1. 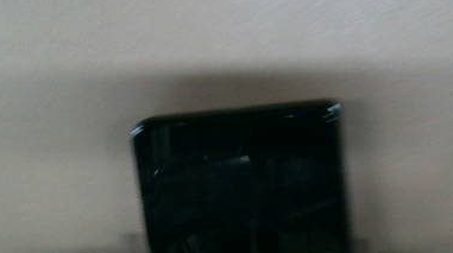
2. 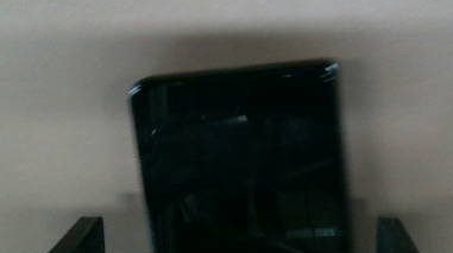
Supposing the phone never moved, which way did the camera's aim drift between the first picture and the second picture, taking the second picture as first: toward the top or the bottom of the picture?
the top
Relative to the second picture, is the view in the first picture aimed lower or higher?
higher
